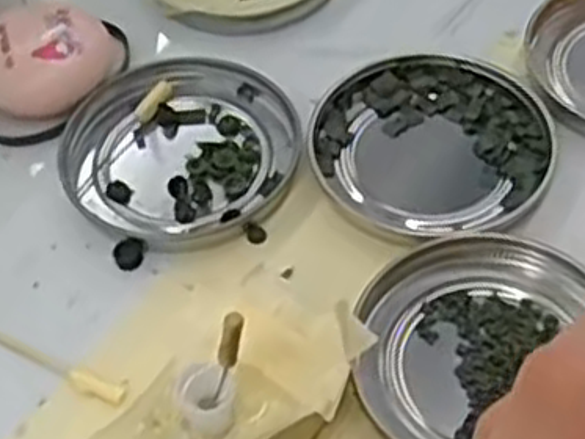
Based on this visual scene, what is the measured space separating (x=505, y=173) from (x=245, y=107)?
94 millimetres

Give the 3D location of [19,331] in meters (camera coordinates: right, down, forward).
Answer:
(-0.083, 0.034, 0.308)

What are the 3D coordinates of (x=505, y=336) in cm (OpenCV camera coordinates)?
(6.2, 3.4, 29.6)

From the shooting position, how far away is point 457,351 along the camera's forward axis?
0.297m

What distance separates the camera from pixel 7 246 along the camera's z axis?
32.7 cm

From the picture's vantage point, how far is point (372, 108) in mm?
358

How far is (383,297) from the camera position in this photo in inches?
12.12

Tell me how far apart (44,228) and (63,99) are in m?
0.049

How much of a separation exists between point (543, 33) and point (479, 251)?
0.111m

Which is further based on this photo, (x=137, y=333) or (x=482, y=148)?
(x=482, y=148)

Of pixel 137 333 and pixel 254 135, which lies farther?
pixel 254 135

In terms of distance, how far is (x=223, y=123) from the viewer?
1.161 ft

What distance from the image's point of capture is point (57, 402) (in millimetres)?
292

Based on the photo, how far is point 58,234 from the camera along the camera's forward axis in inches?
12.96

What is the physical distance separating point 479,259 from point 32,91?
0.531ft

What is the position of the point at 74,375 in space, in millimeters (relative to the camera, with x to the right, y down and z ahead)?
(-64, 46, 297)

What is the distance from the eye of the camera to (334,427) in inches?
11.09

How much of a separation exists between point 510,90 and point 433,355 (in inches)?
4.19

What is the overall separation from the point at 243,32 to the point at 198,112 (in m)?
0.046

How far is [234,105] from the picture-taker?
0.361 meters

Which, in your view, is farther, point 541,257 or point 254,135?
point 254,135
